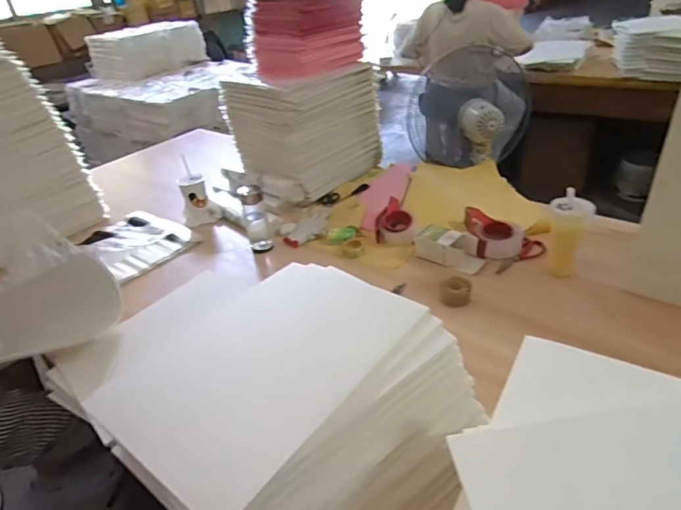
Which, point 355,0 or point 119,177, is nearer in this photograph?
point 355,0

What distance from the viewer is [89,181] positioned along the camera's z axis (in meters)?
1.496

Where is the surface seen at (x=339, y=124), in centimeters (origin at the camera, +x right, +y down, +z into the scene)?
(-0.3, -41.3, 148.8)

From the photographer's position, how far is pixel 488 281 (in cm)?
111.3

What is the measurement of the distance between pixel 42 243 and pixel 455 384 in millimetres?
1022

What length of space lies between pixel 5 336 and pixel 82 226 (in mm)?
626

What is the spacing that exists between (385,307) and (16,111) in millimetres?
1198

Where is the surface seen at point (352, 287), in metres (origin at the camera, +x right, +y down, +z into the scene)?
(0.020, 0.057, 0.822)

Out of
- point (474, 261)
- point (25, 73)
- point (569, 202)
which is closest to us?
point (569, 202)

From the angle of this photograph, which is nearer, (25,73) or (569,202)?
(569,202)

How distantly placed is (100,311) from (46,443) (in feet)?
1.103

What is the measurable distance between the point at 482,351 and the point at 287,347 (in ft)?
1.320

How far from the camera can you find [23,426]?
102.5cm

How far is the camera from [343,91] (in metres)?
1.438

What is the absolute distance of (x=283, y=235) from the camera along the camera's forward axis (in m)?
1.359

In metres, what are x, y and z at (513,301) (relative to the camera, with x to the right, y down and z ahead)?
(0.386, 0.104, 1.050)

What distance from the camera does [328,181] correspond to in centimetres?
153.2

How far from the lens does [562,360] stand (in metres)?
0.536

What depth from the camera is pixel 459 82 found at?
2.036 m

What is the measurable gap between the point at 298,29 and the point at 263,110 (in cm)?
23.9

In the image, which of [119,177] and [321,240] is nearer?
[321,240]

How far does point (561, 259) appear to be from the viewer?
3.589 feet

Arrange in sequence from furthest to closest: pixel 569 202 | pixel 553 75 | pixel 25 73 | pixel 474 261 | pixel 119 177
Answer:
1. pixel 553 75
2. pixel 119 177
3. pixel 25 73
4. pixel 474 261
5. pixel 569 202
